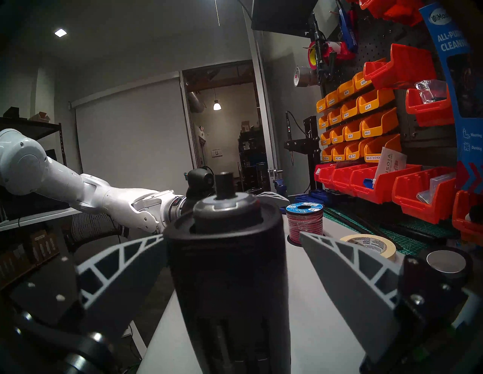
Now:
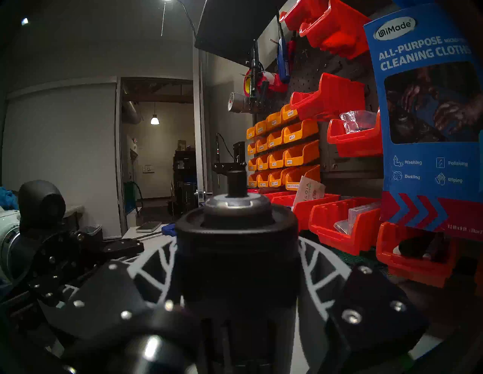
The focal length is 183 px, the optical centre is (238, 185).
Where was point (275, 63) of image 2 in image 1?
[337, 32]
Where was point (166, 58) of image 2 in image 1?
[220, 43]
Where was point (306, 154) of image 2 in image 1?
[384, 123]
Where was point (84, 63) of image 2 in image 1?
[145, 63]
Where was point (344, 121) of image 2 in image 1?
[420, 91]
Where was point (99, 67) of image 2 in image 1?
[160, 64]
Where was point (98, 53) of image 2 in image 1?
[156, 52]
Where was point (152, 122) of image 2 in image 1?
[215, 108]
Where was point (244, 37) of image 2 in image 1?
[299, 9]
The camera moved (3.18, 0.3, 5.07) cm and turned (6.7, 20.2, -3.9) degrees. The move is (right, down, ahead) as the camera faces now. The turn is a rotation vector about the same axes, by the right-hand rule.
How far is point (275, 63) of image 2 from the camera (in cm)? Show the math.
In image 1: (337, 32)
Lens distortion: too large to triangulate
Depth: about 74.5 cm
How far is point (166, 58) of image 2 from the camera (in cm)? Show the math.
In image 1: (220, 43)
Lens distortion: too large to triangulate
Depth: about 221.3 cm
